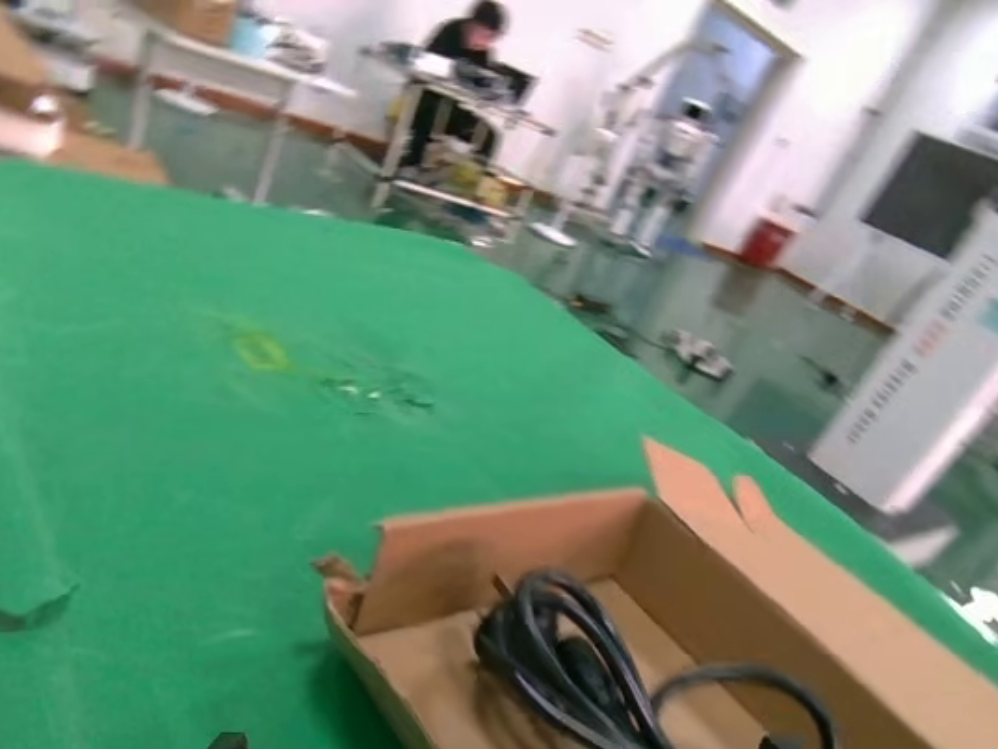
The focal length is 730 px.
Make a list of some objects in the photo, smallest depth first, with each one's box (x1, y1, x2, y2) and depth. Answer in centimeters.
white table: [128, 11, 357, 203]; 282.6 cm
black monitor: [491, 63, 537, 106]; 439.6 cm
white robot: [530, 39, 732, 249]; 565.8 cm
white robot: [610, 99, 717, 258]; 576.9 cm

